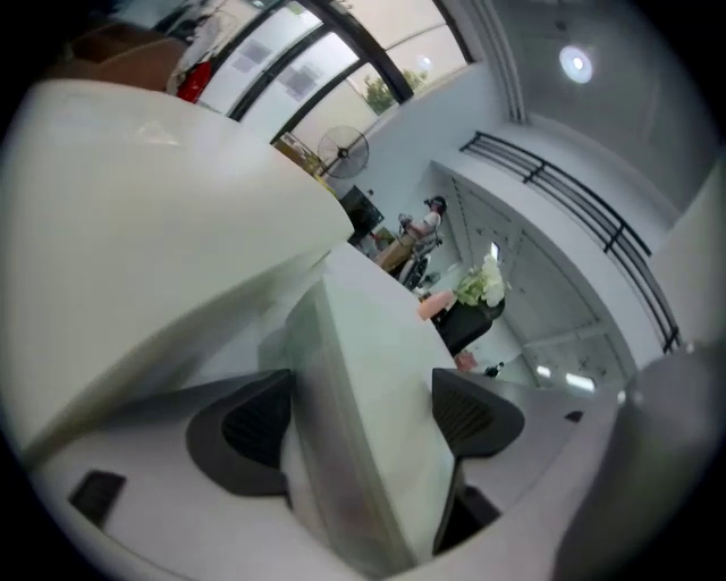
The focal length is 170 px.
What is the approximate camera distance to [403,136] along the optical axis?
2.315 metres

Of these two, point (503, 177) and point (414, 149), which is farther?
point (414, 149)

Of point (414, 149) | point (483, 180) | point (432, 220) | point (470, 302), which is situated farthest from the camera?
point (414, 149)

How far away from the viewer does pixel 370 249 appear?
117.57 inches

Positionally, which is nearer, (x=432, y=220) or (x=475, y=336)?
(x=475, y=336)

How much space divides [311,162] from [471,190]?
2972 millimetres

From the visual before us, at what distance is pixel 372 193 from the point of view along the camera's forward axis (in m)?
2.381

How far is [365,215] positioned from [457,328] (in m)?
2.178

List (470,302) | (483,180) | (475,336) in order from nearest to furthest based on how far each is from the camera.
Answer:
(470,302) < (475,336) < (483,180)

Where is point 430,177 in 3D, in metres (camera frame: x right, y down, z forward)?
(1.383, -2.279, 3.044)

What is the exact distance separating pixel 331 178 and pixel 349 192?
45.5cm

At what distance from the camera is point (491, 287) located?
1.337 feet

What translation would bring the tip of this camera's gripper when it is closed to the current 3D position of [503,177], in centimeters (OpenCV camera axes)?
(206.8, -169.4, 174.1)

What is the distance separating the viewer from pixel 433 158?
107.31 inches

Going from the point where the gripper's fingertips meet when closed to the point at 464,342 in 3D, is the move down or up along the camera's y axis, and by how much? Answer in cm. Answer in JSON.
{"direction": "down", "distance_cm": 26.1}

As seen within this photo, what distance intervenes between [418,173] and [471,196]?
1240 millimetres

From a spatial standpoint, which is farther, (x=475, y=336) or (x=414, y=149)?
(x=414, y=149)

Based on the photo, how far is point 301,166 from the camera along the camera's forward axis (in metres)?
1.908

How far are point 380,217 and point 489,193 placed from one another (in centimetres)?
175.1

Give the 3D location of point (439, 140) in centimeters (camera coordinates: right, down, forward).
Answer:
(142.4, -277.0, 244.9)

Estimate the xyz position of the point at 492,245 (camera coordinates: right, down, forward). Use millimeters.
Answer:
(2533, -822, 2832)

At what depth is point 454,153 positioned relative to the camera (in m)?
2.488

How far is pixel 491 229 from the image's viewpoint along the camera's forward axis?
3055mm

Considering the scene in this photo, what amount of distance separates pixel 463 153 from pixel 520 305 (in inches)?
156.80

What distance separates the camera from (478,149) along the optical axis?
2.387 meters

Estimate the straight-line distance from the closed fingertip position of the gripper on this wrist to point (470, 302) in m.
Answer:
0.491
